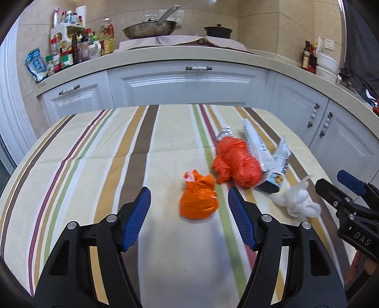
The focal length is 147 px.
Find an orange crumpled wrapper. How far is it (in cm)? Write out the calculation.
Pixel: (198, 196)
Opposite edges: (182, 194), (217, 194)
Size in pixels = 217 - 182 = 35 px
True size ≈ 3.8 cm
Distance from the camera = focal length · true size / size in pixels = 147 · 3.8 / 35 = 16.0 cm
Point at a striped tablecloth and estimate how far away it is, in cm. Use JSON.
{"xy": [118, 151], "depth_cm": 24.5}
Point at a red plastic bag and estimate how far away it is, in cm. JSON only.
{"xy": [234, 163], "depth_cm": 18.2}
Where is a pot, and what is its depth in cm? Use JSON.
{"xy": [218, 31], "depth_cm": 65.1}
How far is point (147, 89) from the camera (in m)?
0.574
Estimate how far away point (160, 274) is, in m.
0.106
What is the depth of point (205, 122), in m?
0.332
